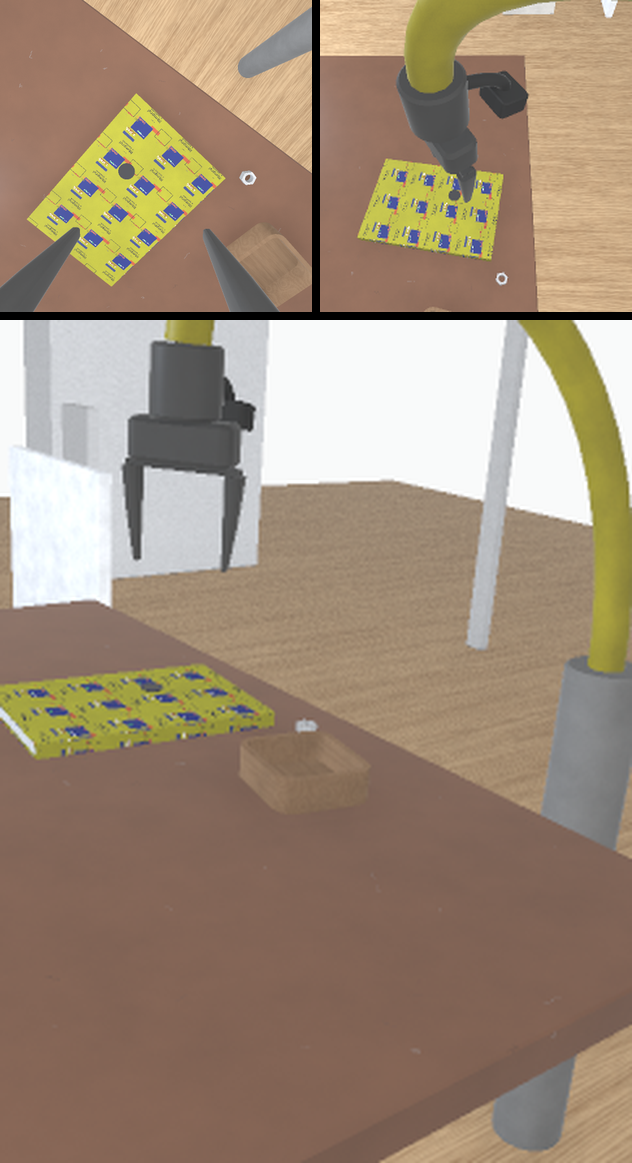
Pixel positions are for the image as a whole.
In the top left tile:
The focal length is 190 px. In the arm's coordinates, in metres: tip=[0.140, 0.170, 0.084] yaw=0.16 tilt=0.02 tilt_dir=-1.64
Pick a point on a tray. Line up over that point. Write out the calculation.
Tray: pixel (272, 262)
Where the gripper would land: (149, 177)
Offset right in the picture ≈ 0.176 m
Offset up in the picture ≈ -0.129 m
Picture right, in the arm's axes = (cos(yaw), sin(yaw)) = (cos(0.16), sin(0.16)) = (0.987, 0.159)
Picture up, in the arm's axes = (-sin(yaw), cos(yaw)) = (-0.159, 0.987)
Move = offset right × picture right + offset up × picture up = 0.176 × (0.987, 0.159) + (-0.129) × (-0.159, 0.987) = (0.194, -0.099) m
New position = tip + move = (0.140, 0.170) + (0.194, -0.099) = (0.334, 0.071) m
Distance to move = √(0.194² + (-0.099)²) = 0.218 m
Already lined up (within 0.02 m)? 0.218 ≥ 0.02, so no
